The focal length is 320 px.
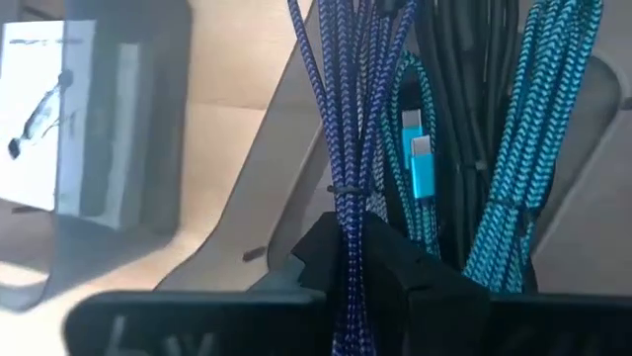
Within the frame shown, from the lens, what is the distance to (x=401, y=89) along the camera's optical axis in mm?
135

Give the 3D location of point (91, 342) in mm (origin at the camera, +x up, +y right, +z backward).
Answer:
(-19, -26, -37)

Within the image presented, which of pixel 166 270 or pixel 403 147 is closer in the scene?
pixel 403 147

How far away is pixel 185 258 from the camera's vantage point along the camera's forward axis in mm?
213

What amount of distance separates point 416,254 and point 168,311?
2.17 inches

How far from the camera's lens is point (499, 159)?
117 millimetres

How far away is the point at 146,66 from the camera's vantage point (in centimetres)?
20.4

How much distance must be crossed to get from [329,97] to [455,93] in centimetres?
5.4

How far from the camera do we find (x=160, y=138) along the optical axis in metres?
0.21

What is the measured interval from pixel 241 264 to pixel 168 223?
60 millimetres

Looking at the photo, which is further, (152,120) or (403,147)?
(152,120)

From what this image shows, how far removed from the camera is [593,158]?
0.466 ft

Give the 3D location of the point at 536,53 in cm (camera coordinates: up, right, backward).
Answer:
(4.4, 7.9, -11.4)

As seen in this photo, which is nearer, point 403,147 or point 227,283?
point 403,147

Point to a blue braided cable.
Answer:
(340,118)

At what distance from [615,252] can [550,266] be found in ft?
0.08

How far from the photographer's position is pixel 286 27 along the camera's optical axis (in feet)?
0.62

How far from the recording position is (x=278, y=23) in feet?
0.62
